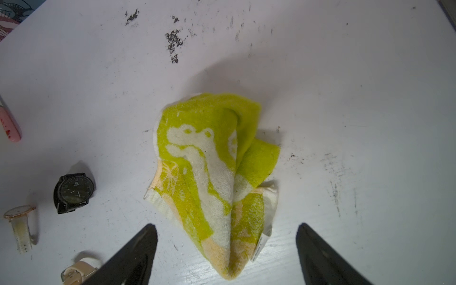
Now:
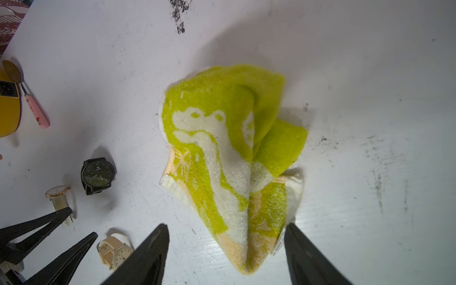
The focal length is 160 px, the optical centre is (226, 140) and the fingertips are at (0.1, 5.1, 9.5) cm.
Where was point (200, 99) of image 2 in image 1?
[194, 118]
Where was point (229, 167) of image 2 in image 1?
[216, 175]
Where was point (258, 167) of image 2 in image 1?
[239, 179]
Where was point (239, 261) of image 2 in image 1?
[222, 265]
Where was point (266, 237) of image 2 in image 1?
[246, 243]
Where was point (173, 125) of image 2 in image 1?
[167, 140]
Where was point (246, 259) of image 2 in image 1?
[229, 263]
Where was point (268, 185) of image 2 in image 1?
[248, 195]
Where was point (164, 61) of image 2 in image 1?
[157, 84]
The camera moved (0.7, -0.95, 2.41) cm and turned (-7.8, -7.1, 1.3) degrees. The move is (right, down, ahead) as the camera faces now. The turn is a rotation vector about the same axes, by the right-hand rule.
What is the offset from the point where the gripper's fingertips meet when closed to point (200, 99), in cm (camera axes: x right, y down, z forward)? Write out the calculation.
In image 1: (194, 118)
Lens distortion: small
With the camera's turn undone = (194, 118) rotated by (7.8, 7.1, -1.3) degrees = (213, 96)
Parallax in x = 213 - 200 = 13 px
Pixels from centre = 213 - 226 = -13 px
Depth = (focal length * move right - pixels from centre * move ahead) / parallax = (160 * 0.7 - (-13) * 2.41) / 13 = (112 - (-31.33)) / 13 = 143.33 / 13 = 11.0 cm
Right of the camera ~ -1.8 cm
Down from the camera ~ -2.6 cm
Offset = (right, down, depth) - fingertips = (-1.8, -2.6, 11.0) - (0.1, 5.1, 9.5) = (-1.9, -7.7, 1.5) cm
Would the fingertips close on that exact spot? no
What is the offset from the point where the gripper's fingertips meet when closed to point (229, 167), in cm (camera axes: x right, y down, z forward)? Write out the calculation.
In image 1: (216, 175)
Lens distortion: small
With the camera's turn undone = (216, 175) rotated by (7.8, 7.1, -1.3) degrees = (236, 153)
Parallax in y = 153 - 167 = -14 px
Pixels from centre = 153 - 140 = 13 px
Depth = (focal length * move down - pixels from centre * move ahead) / parallax = (160 * (-0.95) - 13 * 2.41) / (-14) = (-152 - 31.33) / (-14) = -183.33 / (-14) = 13.1 cm
Right of the camera ~ 0.2 cm
Down from the camera ~ 2.0 cm
Offset = (right, down, depth) - fingertips = (0.2, 2.0, 13.1) - (0.1, 5.1, 9.5) = (0.1, -3.1, 3.6) cm
Would the fingertips close on that exact spot? no
